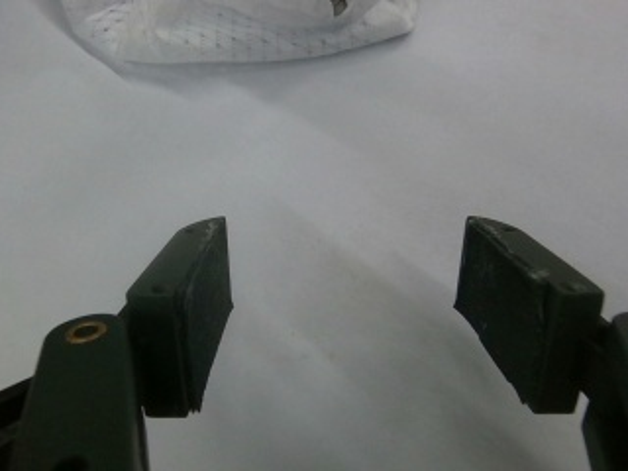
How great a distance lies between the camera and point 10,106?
7.18 inches

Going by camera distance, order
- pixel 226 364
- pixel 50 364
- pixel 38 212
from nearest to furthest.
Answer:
pixel 50 364
pixel 226 364
pixel 38 212

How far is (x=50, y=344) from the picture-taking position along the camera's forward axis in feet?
0.209

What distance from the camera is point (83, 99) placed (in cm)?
17.9

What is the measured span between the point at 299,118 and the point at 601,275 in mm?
112

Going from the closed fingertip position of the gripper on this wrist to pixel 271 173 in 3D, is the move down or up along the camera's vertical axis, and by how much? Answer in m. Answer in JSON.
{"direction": "up", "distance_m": 0.028}

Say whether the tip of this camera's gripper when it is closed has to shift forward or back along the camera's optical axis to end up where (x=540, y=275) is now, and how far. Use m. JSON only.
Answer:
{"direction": "back", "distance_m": 0.040}

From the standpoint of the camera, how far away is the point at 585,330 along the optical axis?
0.224 feet

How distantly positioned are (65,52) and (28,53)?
1.9 cm

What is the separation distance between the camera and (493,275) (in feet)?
0.277

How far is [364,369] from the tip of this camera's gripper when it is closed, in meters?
0.031

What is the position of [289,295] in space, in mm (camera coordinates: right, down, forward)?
(-7, 18, 129)

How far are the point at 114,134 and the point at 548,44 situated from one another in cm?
17.3

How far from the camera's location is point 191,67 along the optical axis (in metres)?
0.181

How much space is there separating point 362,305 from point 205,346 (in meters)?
0.058

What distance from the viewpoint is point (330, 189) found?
0.475ft

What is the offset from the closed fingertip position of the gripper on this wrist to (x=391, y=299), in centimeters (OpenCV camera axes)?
(1.2, 1.2, 1.2)

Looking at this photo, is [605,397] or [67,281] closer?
[605,397]

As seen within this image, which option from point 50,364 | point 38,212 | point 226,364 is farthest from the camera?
point 38,212

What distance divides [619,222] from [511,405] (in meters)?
0.066

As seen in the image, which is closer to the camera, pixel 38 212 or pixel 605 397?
pixel 605 397

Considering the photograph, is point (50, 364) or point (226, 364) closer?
point (50, 364)

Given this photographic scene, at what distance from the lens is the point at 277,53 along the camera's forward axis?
0.171m

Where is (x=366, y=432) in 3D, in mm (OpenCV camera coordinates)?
(13, 51, 110)

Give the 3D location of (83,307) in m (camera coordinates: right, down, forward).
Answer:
(-0.073, 0.023, 0.135)

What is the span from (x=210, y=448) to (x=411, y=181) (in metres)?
0.100

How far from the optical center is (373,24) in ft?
0.555
